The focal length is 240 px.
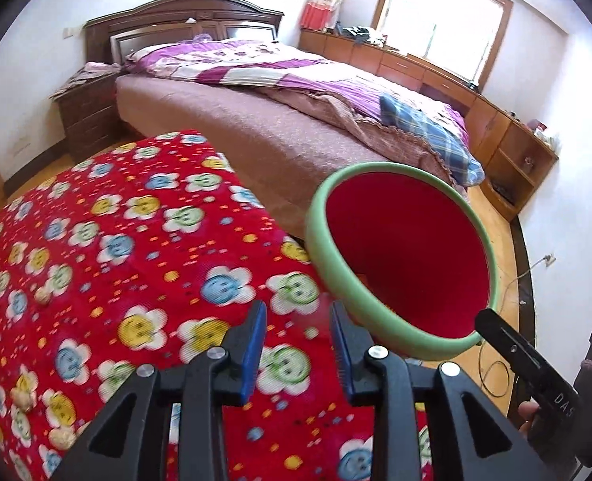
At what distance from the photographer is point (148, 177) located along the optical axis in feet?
0.798

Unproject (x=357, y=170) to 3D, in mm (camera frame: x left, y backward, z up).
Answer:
(-73, -276, 84)

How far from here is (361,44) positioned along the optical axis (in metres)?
2.073

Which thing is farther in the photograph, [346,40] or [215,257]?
[346,40]

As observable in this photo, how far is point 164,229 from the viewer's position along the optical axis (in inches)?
7.84

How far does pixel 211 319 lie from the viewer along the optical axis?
0.507 ft

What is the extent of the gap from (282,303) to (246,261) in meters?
0.046

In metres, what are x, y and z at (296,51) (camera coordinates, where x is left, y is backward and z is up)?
(0.009, -1.747, 1.745)

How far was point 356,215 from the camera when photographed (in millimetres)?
329

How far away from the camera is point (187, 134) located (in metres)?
0.325

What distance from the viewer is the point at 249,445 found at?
0.344 feet

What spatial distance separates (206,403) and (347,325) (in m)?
0.065

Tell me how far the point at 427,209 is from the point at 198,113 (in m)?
0.766

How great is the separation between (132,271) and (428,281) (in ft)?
1.264

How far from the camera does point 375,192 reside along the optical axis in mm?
309

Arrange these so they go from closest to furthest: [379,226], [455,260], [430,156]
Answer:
[455,260] < [379,226] < [430,156]

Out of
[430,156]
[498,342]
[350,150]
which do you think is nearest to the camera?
[498,342]

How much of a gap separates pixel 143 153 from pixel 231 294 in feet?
0.831

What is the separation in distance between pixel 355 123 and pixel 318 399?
0.644 metres

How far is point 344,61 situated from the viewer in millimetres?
2310

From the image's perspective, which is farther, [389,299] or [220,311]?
[389,299]

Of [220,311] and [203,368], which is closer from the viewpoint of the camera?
[203,368]

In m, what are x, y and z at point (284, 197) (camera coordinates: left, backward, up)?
(0.031, -0.658, 0.119)
